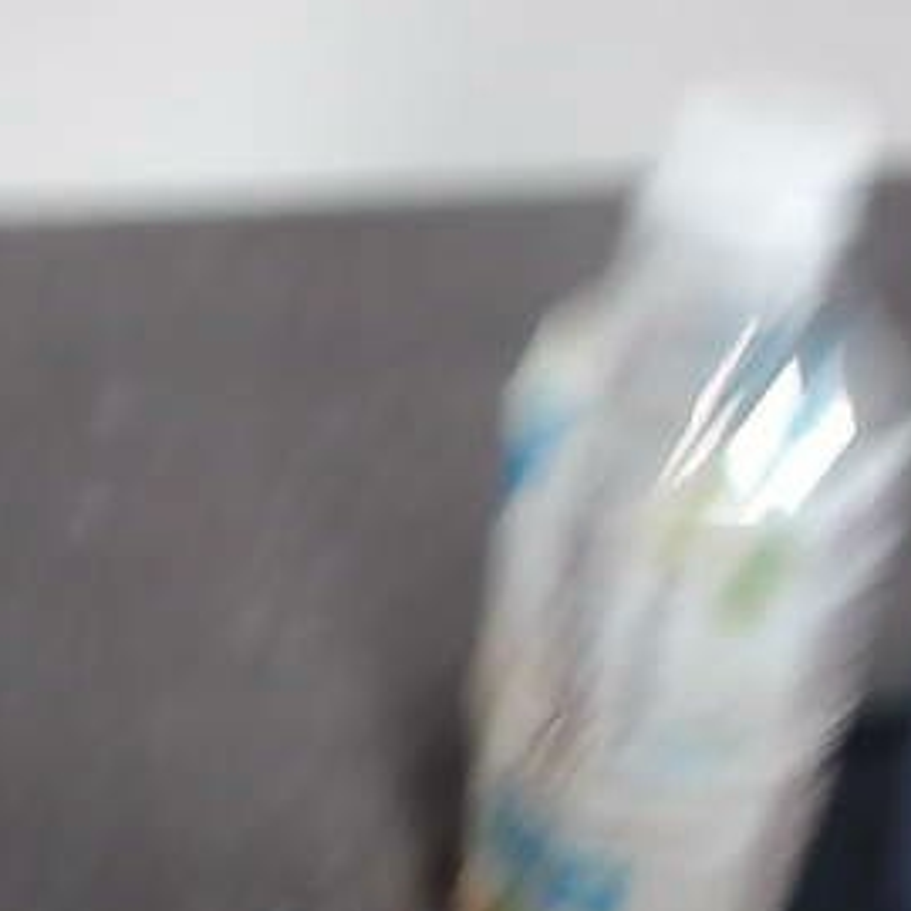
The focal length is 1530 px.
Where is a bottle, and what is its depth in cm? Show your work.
Position in the image: (716, 416)
Edge pixels: (493, 558), (864, 660)
Size in pixels = √((864 - 493)² + (660 - 558)²) = 385 px
Real size ≈ 6.3 cm
Depth = focal length · real size / size in pixels = 1530 · 6.3 / 385 = 25.0 cm
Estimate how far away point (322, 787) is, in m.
0.41
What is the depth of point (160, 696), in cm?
44.2
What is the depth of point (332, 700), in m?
0.44
